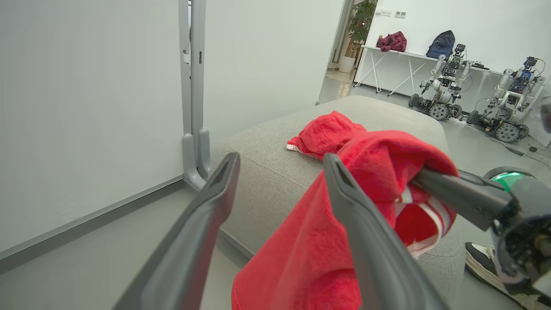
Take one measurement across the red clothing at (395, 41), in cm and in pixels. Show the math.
Real size ≈ 43.0 cm
Opposite edges: (378, 41), (406, 41)
Apparent size = 406 - 378 = 28 px
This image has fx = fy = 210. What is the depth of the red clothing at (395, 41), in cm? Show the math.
Depth = focal length * real size / apparent size = 210 * 43.0 / 28 = 322.5 cm
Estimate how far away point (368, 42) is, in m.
3.752
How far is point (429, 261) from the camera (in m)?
0.311
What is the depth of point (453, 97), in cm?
271.4
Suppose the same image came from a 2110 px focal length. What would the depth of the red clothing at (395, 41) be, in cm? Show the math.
Depth = focal length * real size / apparent size = 2110 * 43.0 / 28 = 3240.4 cm
